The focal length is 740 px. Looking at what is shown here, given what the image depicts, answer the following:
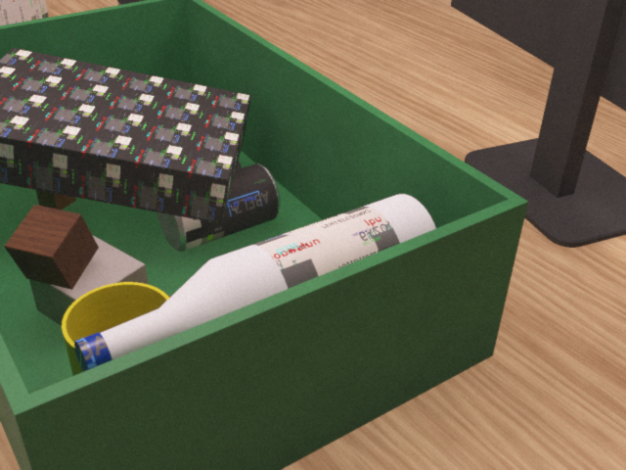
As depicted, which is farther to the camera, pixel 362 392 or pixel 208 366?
pixel 362 392

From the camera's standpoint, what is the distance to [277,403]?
530 millimetres

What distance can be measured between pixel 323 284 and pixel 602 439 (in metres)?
0.290

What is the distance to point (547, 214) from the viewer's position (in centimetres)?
85.9

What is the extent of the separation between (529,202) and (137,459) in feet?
1.904

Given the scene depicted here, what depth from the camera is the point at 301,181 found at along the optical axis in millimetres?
865

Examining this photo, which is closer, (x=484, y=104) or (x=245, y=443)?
(x=245, y=443)

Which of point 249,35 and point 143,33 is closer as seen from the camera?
point 249,35

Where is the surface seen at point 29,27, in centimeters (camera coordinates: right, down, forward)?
(-33.8, -24.7, 88.0)

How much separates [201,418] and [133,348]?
0.074 m

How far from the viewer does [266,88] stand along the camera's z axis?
86.6 cm

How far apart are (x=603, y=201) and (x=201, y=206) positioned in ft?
1.595

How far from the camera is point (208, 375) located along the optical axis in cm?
47.2

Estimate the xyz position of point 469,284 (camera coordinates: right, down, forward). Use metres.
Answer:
(0.126, 0.040, 0.596)

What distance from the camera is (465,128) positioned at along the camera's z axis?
1.053 m

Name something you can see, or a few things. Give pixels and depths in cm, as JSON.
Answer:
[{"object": "box", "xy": [118, 135], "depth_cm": 73.7}, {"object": "cube", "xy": [52, 246], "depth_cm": 63.1}]

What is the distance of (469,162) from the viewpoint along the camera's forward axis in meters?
0.956

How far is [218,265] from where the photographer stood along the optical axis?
1.818 ft
